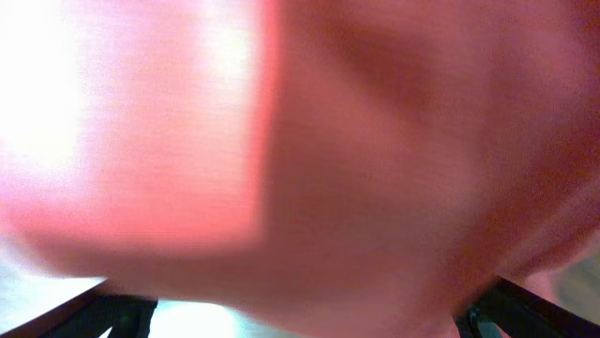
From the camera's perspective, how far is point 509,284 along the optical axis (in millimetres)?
73

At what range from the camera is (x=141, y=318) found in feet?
0.282

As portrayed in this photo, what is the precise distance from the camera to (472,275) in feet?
0.276

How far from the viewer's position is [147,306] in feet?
0.295

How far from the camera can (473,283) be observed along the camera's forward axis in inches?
3.23

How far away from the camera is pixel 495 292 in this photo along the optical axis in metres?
0.073

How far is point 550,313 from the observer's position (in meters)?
0.061
